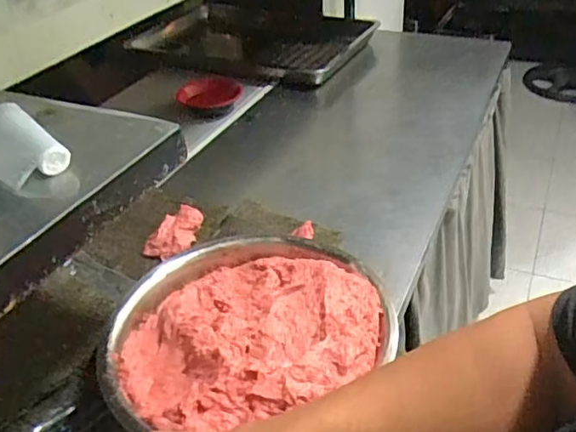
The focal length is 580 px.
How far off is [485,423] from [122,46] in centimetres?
131.0

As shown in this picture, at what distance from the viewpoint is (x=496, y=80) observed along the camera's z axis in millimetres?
1373

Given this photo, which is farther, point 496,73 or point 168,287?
point 496,73

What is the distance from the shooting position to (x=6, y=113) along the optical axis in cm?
54.2

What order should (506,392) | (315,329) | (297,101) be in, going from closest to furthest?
(506,392), (315,329), (297,101)

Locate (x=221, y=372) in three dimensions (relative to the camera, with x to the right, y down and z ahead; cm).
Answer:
(-5.9, 14.0, 51.6)

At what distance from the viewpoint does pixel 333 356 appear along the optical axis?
1.683ft

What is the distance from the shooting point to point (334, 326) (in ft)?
1.782

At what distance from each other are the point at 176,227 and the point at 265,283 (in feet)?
0.880

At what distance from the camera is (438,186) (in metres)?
1.004

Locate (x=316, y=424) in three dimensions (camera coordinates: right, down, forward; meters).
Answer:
(0.018, 0.136, 0.375)

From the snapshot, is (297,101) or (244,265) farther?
(297,101)

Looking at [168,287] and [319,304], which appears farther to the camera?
[168,287]

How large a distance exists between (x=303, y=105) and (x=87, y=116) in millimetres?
754

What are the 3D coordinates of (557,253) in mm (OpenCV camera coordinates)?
(927, 130, 1932)

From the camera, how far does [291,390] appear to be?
494 mm

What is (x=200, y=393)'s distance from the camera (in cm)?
50.6

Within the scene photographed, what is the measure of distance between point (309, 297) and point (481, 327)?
0.248 metres

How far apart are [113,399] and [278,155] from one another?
74.2 cm

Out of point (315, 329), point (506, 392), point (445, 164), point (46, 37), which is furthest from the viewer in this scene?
point (445, 164)

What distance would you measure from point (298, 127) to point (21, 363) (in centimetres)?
75.2

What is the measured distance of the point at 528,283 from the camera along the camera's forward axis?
189.0 cm

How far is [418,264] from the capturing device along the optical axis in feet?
2.691
